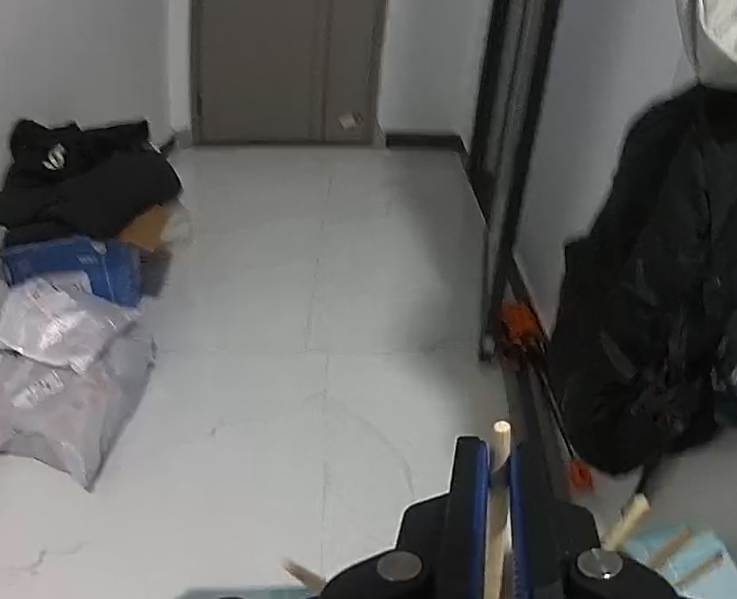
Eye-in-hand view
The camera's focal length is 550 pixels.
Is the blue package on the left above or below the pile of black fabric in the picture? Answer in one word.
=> Below
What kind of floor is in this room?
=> Pale, shiny tiled floor.
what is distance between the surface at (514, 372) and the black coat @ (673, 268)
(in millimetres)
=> 754
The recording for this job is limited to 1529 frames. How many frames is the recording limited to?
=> The recording is limited to 1529 frames.
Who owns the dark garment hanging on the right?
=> Can't tell from the photo.
